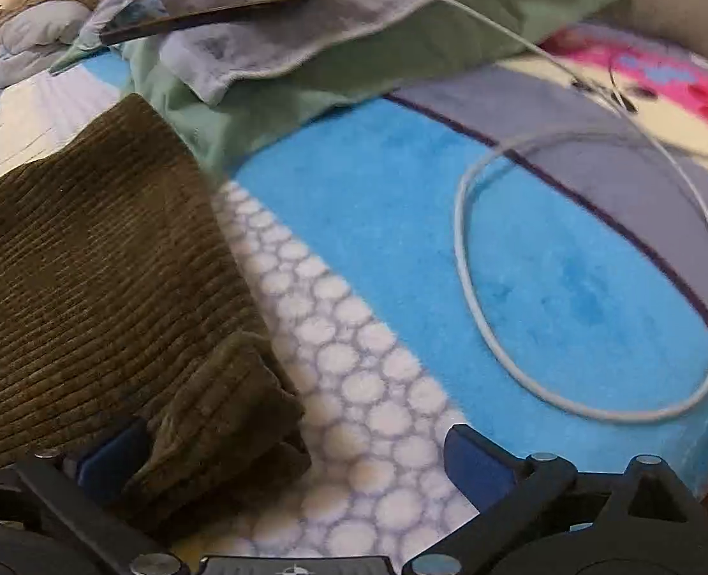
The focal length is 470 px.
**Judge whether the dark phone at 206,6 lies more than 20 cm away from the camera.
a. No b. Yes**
b.

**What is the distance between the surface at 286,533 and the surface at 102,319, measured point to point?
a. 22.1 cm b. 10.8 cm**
b.

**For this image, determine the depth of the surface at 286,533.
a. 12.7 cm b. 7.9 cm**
a.

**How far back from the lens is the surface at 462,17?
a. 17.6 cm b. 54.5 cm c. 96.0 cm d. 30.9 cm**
d.

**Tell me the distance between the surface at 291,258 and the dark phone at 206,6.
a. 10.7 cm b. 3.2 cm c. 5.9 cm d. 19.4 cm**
d.

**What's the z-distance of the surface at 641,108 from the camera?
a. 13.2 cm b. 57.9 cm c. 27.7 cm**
c.

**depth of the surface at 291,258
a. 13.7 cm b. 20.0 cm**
b.

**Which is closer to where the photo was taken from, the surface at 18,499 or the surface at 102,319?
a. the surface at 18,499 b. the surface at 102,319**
a.

